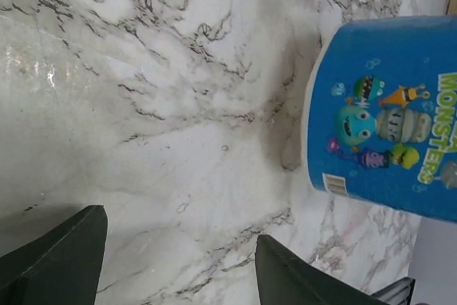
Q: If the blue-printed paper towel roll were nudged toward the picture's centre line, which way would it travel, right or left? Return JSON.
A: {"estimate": "left"}
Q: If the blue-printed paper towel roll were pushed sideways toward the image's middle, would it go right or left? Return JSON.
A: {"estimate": "left"}
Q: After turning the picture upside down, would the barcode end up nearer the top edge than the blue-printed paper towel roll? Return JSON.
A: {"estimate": "yes"}
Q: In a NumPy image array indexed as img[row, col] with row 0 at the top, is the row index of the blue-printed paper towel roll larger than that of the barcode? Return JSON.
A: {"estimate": "no"}
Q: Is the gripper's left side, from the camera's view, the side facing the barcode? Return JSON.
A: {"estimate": "no"}
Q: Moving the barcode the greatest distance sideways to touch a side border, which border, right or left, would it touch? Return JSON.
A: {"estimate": "left"}
